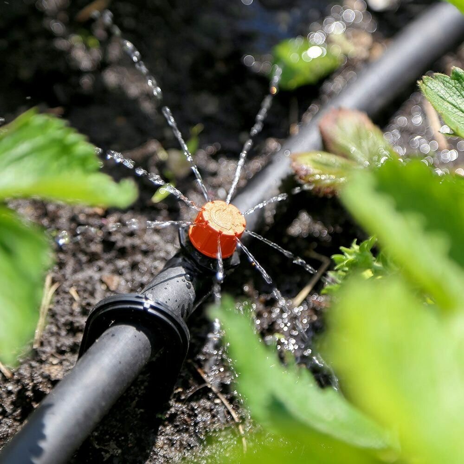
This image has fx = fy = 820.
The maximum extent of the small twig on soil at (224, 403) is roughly 3.4 centimetres.
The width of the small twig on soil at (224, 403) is 0.2 centimetres.
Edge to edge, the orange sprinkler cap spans 1.7 centimetres.
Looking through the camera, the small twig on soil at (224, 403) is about 26.9 centimetres away.
